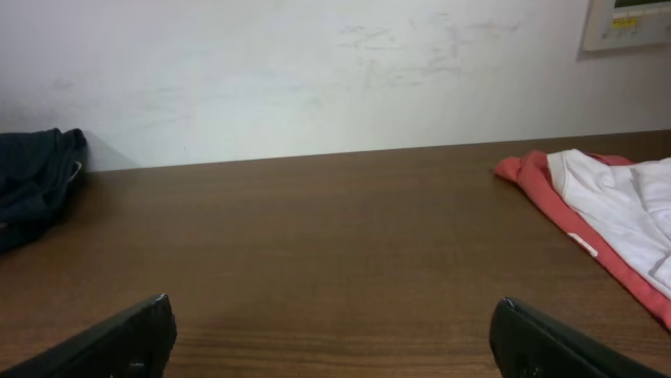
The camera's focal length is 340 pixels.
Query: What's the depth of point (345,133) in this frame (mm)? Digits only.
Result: 628
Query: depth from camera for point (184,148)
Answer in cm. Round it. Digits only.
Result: 66
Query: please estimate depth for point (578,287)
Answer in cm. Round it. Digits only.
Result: 31
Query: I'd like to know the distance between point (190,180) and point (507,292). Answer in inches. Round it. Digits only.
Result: 21
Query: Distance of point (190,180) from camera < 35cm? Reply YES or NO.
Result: NO
